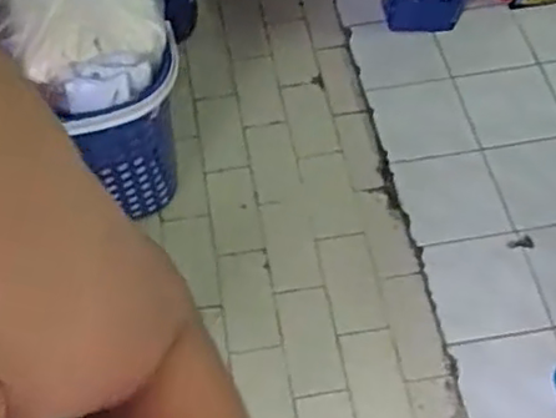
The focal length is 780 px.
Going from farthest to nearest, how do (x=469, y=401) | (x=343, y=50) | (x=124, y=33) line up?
(x=343, y=50) → (x=469, y=401) → (x=124, y=33)

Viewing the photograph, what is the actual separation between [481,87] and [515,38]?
0.156 m

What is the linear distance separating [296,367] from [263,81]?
64.5cm

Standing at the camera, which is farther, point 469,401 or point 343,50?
point 343,50

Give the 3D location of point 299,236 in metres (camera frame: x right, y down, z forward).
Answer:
(0.041, 0.050, 1.488)

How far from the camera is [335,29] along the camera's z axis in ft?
5.675

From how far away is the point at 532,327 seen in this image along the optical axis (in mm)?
1371

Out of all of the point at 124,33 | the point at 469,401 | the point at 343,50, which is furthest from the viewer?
the point at 343,50

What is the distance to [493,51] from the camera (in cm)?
167.0

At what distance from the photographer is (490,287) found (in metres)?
1.409

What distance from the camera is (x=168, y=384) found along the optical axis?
0.357 meters

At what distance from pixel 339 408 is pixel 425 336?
0.649ft

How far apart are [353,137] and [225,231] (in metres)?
0.342

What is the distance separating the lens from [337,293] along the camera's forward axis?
142.5 cm

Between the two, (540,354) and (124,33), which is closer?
(124,33)

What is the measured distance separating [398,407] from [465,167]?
1.620ft

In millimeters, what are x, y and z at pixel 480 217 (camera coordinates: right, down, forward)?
(379, 14, 1476)

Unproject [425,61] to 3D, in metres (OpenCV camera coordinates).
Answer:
(0.318, -0.319, 1.670)

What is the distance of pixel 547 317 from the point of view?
4.537ft

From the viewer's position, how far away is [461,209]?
4.885 feet

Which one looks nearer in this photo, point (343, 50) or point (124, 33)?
point (124, 33)

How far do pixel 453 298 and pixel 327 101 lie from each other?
1.664 feet

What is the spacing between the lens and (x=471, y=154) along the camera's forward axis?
5.088ft
